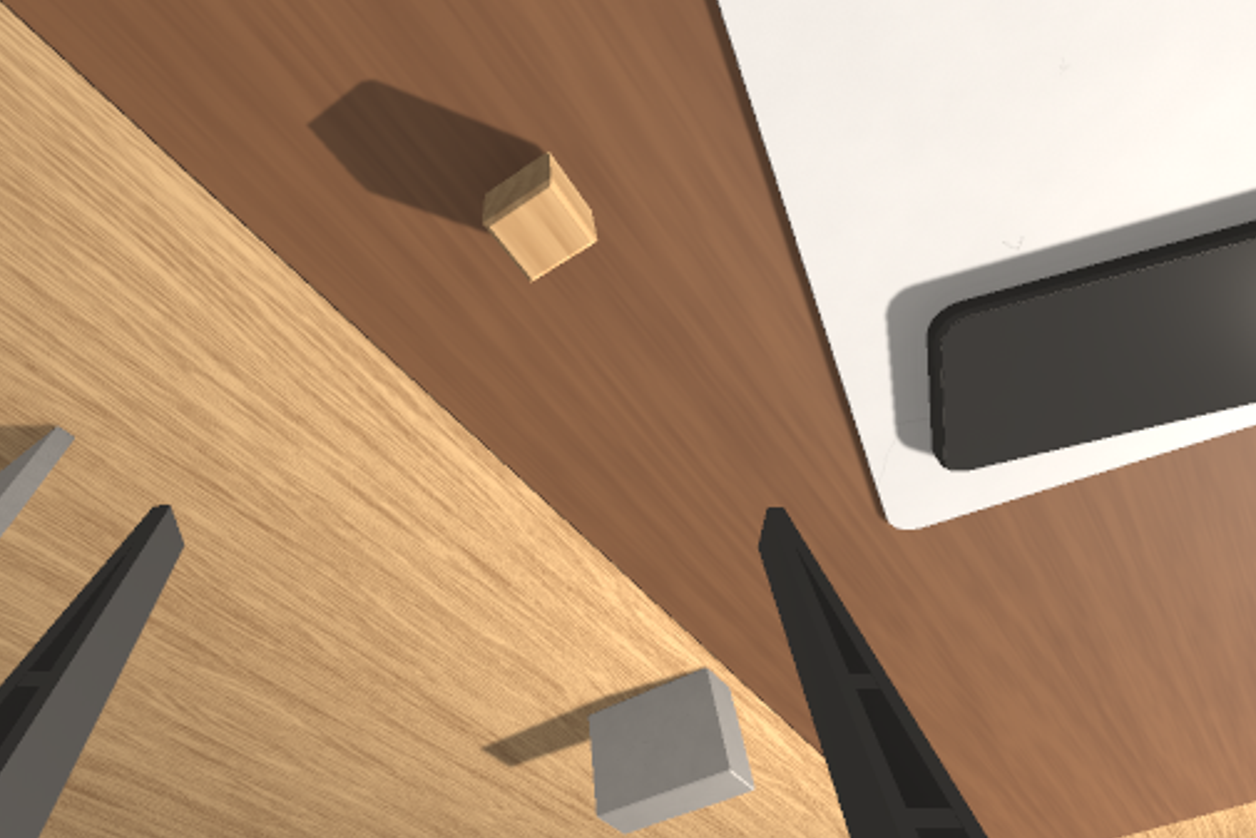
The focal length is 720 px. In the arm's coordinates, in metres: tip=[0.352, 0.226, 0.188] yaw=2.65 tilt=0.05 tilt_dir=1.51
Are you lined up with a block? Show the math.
Block: at (538, 217)
Spot straight below the gripper: (493, 209)
Gap right in the image ≈ 0.014 m
Gap up in the image ≈ 0.008 m
Image right, in the arm's axes = (cos(yaw), sin(yaw)) = (cos(2.65), sin(2.65)) = (-0.882, 0.472)
Image up, in the arm's axes = (-sin(yaw), cos(yaw)) = (-0.472, -0.882)
Move = gap right * image right + gap up * image up = 0.014 * (-0.882, 0.472) + 0.008 * (-0.472, -0.882) = (-0.016, 0.000) m
Target = tip + move = (0.352, 0.226) + (-0.016, 0.000) = (0.336, 0.226) m
Length of the move = sqrt((-0.016)^2 + 0.000^2) = 0.016 m
Lined up (within 0.02 m)? 0.016 < 0.02, so yes
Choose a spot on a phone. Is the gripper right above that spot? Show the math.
Phone: at (1132, 341)
Spot straight below the gripper: (493, 209)
Gap right in the image ≈ 0.209 m
Gap up in the image ≈ -0.043 m
Image right, in the arm's axes = (cos(yaw), sin(yaw)) = (cos(2.65), sin(2.65)) = (-0.882, 0.472)
Image up, in the arm's axes = (-sin(yaw), cos(yaw)) = (-0.472, -0.882)
Move = gap right * image right + gap up * image up = 0.209 * (-0.882, 0.472) + (-0.043) * (-0.472, -0.882) = (-0.164, 0.137) m
Target = tip + move = (0.352, 0.226) + (-0.164, 0.137) = (0.188, 0.363) m
Length of the move = sqrt((-0.164)^2 + 0.137^2) = 0.214 m
Lined up (within 0.02 m)? 0.214 >= 0.02, so no
